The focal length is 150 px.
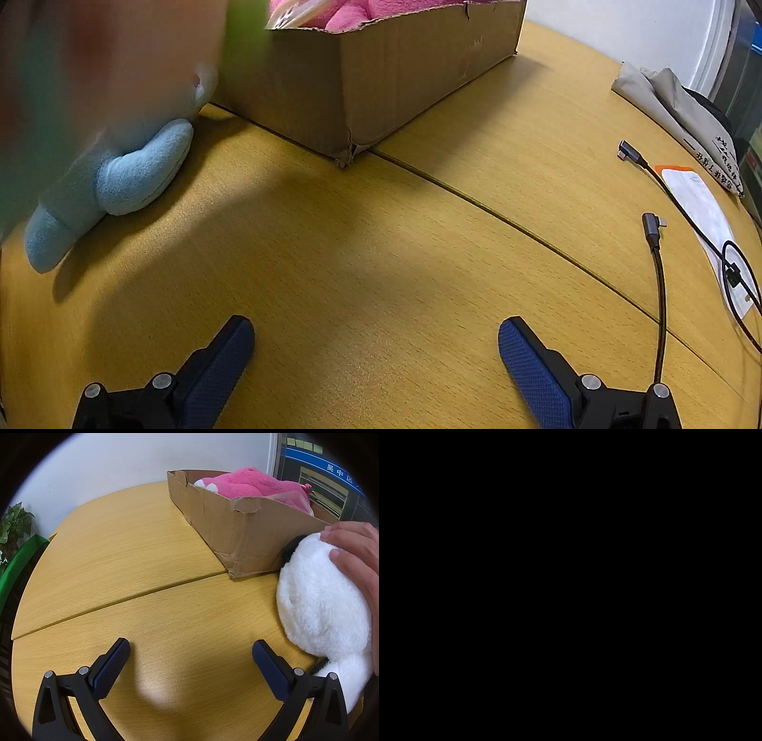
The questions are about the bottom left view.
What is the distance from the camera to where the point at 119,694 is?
0.300 feet

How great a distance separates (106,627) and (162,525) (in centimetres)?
20.1

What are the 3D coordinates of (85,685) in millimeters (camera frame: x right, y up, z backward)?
(-54, -46, -49)

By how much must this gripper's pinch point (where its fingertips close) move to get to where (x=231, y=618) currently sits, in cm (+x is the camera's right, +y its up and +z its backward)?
(4.1, 1.3, -0.5)

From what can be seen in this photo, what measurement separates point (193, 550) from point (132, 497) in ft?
1.381

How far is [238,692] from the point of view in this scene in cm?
9.5

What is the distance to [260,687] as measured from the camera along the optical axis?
0.313 feet

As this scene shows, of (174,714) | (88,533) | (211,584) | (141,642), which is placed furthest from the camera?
(88,533)

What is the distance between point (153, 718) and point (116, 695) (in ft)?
0.120

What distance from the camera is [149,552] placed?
191 millimetres

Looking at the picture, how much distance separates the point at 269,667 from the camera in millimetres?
74

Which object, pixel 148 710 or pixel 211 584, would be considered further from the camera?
pixel 211 584

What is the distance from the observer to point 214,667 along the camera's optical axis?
0.109 meters

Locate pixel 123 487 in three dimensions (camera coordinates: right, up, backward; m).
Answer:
(-0.355, 0.579, -0.561)

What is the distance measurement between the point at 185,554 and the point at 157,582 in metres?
0.057

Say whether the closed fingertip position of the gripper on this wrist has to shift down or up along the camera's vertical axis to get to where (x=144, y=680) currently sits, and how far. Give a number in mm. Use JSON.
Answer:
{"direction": "down", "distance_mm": 35}

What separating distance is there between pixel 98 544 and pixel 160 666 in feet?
0.755

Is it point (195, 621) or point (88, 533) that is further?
point (88, 533)

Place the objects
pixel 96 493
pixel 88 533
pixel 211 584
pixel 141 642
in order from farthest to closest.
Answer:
1. pixel 96 493
2. pixel 88 533
3. pixel 211 584
4. pixel 141 642

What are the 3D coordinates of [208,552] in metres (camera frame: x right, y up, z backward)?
(0.024, 0.060, -0.191)

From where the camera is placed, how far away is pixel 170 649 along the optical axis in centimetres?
11.8

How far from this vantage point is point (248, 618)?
13.6 centimetres

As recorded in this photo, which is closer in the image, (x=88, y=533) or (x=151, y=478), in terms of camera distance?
(x=88, y=533)

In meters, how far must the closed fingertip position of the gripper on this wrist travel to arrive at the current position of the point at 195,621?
0.012

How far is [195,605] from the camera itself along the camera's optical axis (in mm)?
144

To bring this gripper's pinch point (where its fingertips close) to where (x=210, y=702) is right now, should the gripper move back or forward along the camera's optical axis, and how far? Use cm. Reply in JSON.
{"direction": "back", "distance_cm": 3.9}

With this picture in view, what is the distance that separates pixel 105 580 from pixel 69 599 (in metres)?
0.061
